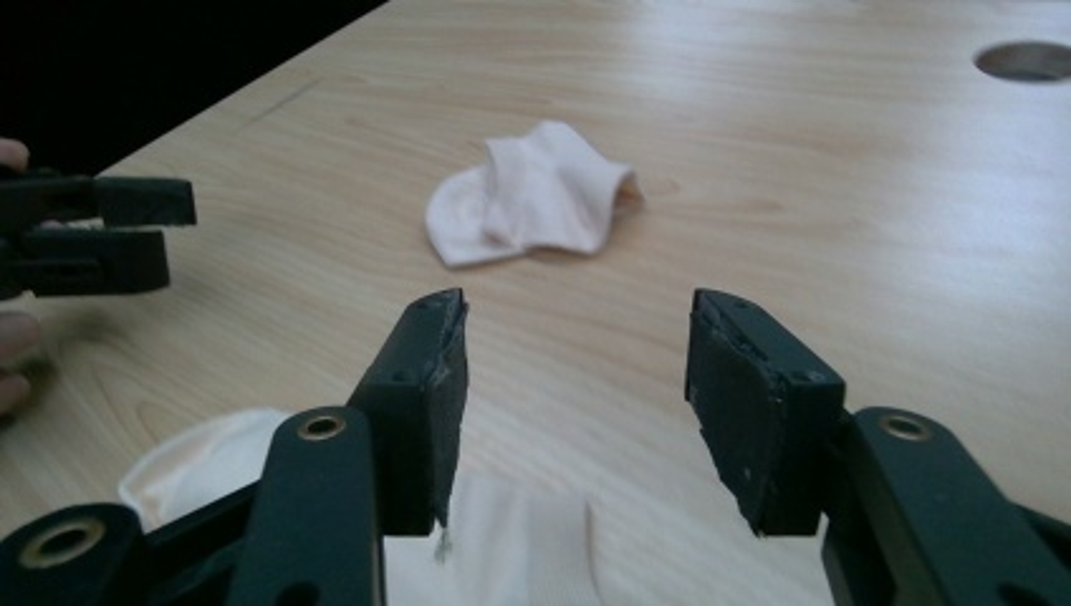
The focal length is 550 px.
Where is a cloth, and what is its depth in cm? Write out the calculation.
Location: (541, 198)
Edges: (431, 201), (635, 181)
Span in the image = sqrt((635 - 431)^2 + (201 - 181)^2) = 205 px
Real span ≈ 10.6 cm
Distance from the camera = focal length * real span / span in the image = 550 * 10.6 / 205 = 28.4 cm
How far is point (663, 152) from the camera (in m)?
0.302
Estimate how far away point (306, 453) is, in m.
0.063
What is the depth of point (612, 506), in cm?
17.4
